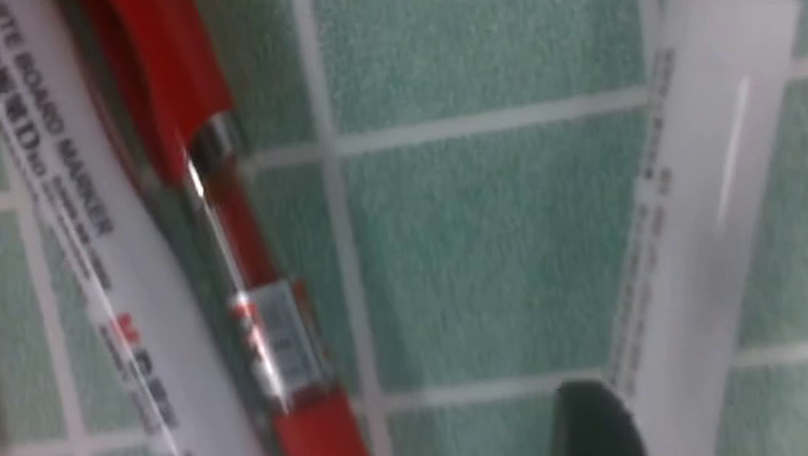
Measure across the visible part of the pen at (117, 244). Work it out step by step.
Actual size: about 1.3 cm
Endpoints: (70, 267), (155, 227)
Size in pixels = sqrt((155 - 70)^2 + (267 - 227)^2) = 94 px
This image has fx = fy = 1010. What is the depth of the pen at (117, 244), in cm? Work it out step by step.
Depth = focal length * actual size / size in pixels = 1010 * 1.3 / 94 = 14.0 cm
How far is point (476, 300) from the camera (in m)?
0.156
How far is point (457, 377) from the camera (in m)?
0.159
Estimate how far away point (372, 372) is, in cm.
16.0
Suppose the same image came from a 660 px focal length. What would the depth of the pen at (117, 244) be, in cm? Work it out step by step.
Depth = focal length * actual size / size in pixels = 660 * 1.3 / 94 = 9.1 cm
